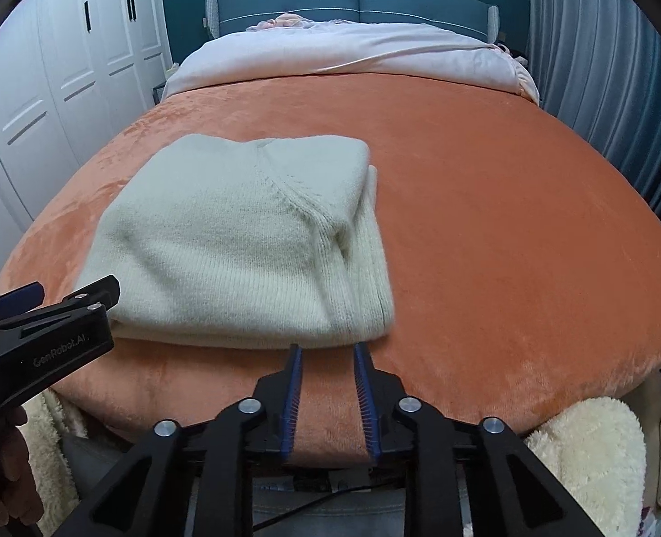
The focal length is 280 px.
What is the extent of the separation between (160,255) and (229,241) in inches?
1.96

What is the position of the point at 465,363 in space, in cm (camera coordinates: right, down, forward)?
(10.0, 6.9, 18.1)

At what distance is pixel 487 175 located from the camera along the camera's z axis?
36.3 cm

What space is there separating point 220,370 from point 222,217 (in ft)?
0.354

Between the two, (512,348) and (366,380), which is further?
(512,348)

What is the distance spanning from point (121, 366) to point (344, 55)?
43.94 inches

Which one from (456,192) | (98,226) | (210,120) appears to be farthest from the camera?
(210,120)

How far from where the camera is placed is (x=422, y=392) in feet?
0.557

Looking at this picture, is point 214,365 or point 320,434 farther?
point 214,365

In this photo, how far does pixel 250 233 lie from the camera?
0.181 m

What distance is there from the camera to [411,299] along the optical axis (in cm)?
21.9

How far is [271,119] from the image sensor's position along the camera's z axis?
50.3 cm

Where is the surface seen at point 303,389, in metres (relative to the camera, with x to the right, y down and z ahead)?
(-0.018, 0.080, 0.174)

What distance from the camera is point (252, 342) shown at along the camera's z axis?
0.558 ft

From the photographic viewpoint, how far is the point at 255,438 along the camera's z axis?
0.063 meters

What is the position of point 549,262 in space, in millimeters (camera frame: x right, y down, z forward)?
(252, -11, 250)

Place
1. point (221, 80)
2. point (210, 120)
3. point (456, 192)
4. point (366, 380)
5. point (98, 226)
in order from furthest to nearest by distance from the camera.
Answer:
point (221, 80), point (210, 120), point (456, 192), point (98, 226), point (366, 380)

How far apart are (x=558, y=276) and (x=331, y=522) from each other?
326 millimetres

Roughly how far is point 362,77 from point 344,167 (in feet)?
2.792

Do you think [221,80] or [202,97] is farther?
[221,80]

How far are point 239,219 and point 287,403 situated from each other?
0.450 feet

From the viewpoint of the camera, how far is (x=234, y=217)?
0.182 m

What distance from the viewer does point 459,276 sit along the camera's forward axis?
0.769ft
